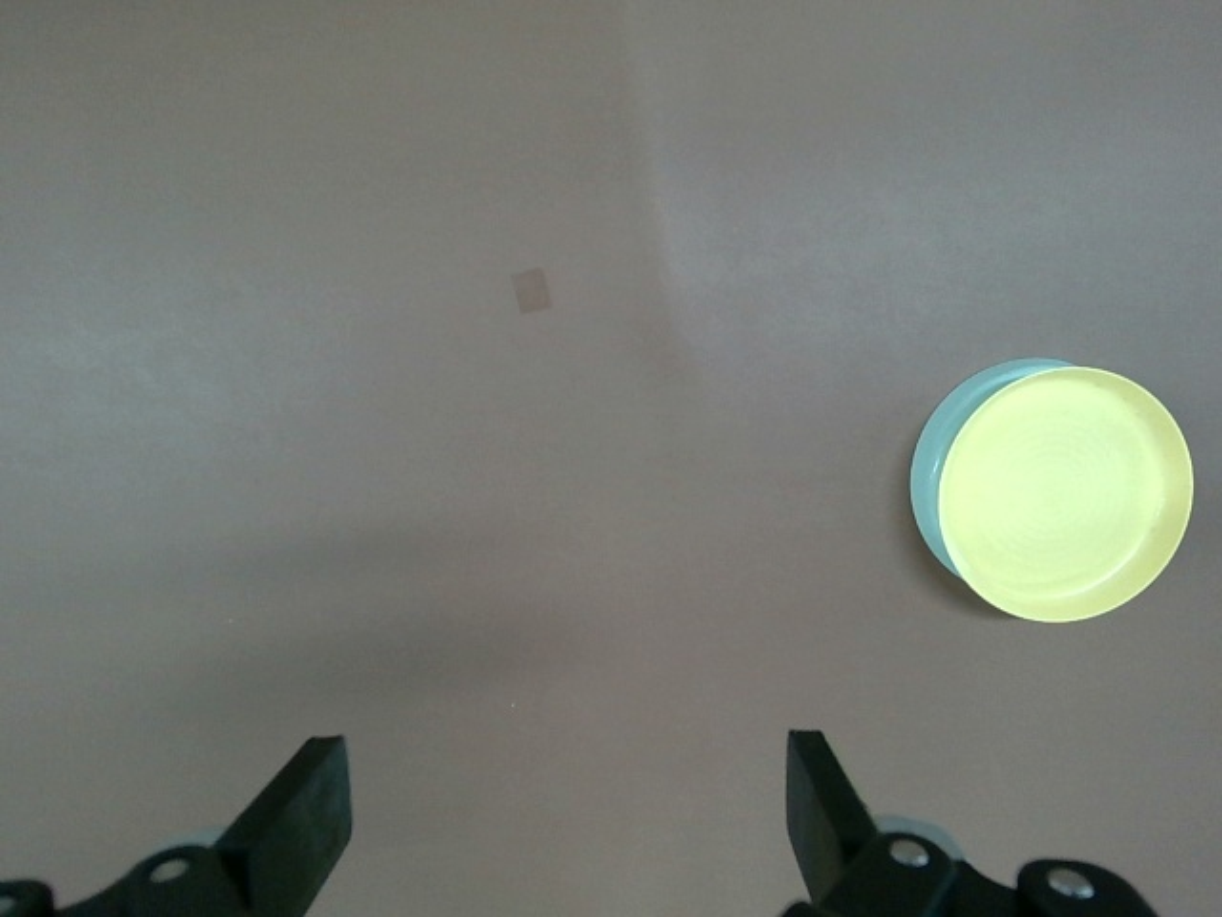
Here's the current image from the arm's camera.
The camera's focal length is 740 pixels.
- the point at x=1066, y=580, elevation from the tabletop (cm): 3
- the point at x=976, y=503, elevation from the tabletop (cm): 3
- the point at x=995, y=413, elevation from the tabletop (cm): 3
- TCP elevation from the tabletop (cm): 40
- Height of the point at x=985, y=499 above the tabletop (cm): 3
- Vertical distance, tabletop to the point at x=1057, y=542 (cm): 3
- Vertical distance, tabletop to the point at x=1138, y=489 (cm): 3
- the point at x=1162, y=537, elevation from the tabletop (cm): 4
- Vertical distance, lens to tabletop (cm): 56
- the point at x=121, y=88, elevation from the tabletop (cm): 0
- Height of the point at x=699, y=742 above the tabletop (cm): 0
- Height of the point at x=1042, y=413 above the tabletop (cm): 3
